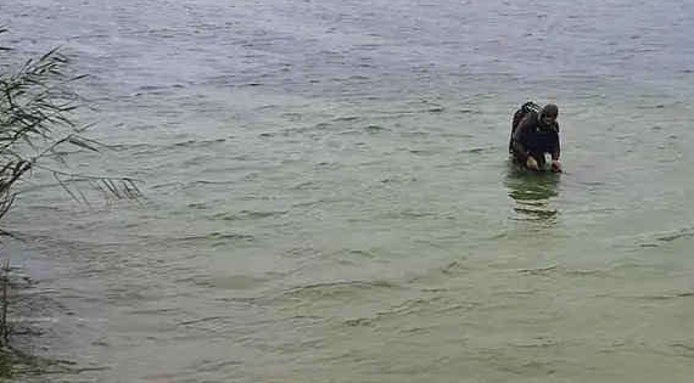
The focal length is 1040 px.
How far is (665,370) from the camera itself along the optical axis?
712cm

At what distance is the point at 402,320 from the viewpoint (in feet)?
26.8

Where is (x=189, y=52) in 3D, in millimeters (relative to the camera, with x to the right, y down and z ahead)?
(-3829, -3403, 25966)

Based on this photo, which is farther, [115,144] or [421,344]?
[115,144]

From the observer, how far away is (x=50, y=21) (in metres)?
31.8

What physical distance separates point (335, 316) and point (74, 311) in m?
1.98

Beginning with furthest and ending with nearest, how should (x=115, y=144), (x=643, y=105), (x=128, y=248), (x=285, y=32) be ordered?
(x=285, y=32)
(x=643, y=105)
(x=115, y=144)
(x=128, y=248)

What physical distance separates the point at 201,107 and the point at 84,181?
19.0ft

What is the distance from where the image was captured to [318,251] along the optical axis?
9.94 m

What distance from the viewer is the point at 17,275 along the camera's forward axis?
907 cm

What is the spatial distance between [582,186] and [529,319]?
4.90m

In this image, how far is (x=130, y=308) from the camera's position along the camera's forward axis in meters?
8.34

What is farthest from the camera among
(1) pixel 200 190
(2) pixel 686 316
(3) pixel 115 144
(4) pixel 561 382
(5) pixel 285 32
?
(5) pixel 285 32

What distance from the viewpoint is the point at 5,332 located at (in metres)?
7.60

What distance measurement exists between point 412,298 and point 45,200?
4953 millimetres

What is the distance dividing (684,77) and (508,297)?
1651 centimetres

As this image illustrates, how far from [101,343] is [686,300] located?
4.66 meters

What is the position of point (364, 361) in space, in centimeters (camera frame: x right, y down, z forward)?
(13, 119, 733)

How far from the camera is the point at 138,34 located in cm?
2984

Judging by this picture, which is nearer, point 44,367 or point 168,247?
point 44,367

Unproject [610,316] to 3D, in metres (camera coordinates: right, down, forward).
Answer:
(2.11, 1.01, 8.21)

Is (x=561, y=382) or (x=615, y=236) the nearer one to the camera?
(x=561, y=382)

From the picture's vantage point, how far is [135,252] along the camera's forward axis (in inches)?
386
